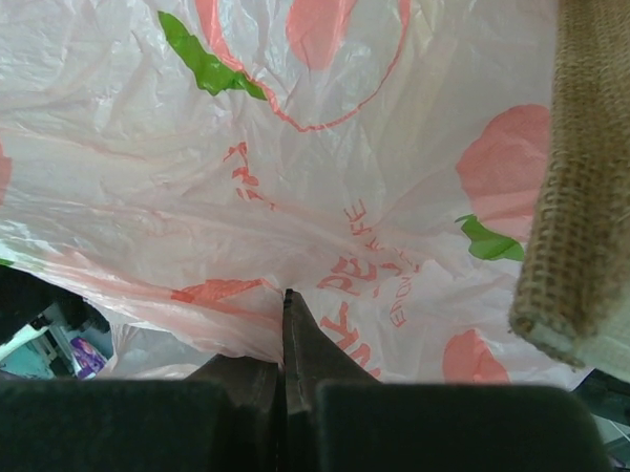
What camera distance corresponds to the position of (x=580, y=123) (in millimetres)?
101

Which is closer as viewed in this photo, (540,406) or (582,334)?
(540,406)

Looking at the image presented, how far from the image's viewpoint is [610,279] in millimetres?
64

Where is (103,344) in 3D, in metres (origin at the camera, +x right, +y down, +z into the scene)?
(-0.400, 0.205, 0.832)

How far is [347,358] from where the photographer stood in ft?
0.302

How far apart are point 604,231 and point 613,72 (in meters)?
0.067

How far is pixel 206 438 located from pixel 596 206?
7.5 centimetres

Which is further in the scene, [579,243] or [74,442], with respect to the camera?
[579,243]

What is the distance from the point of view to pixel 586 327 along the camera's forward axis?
2.52 inches

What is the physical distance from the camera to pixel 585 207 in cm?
7.8

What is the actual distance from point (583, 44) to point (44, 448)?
6.50 inches

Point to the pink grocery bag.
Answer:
(159, 174)

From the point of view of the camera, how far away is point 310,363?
8.7 centimetres

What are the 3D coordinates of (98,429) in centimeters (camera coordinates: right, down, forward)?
(-1.5, 1.4, 3.1)

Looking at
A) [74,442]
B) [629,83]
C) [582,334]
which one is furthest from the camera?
[629,83]

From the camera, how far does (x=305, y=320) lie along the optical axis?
11.7 centimetres

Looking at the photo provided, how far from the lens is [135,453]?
30 mm
